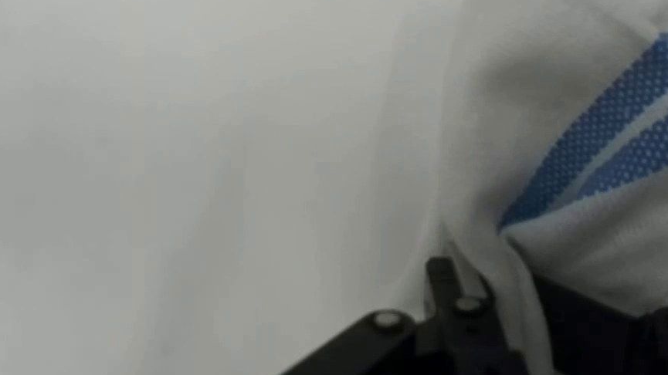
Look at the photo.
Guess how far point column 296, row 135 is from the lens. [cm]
20.2
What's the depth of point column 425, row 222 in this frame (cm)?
17.4
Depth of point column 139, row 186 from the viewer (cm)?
23.8
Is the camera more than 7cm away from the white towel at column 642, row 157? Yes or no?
yes
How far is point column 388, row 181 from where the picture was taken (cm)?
18.5
